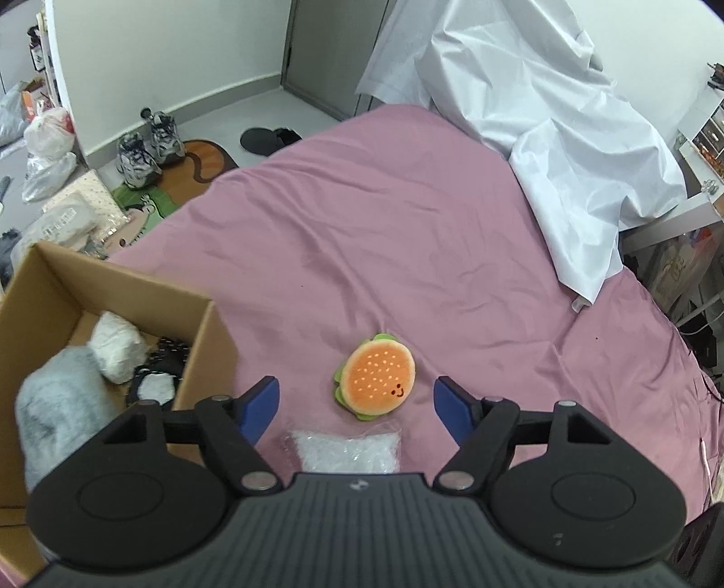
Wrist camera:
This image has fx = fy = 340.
Input: Jaw opening for the plush burger toy at 377,376? Use cm. Leave out the unit.
Output: 4.9
Input: Next: the slipper at 267,138 or the plush burger toy at 377,376, which is closer to the camera?
Output: plush burger toy
Input: How far would I have to move to get from the cardboard box at 199,344 to the pink bed sheet at 407,235 in a straight line? Use cm. Leave out the unit.
Output: 24.0
Input: How much distance lies between the plush burger toy at 377,376 and the white sheet at 543,109, point to point? Use cm. Leave out the unit.
Output: 57.3
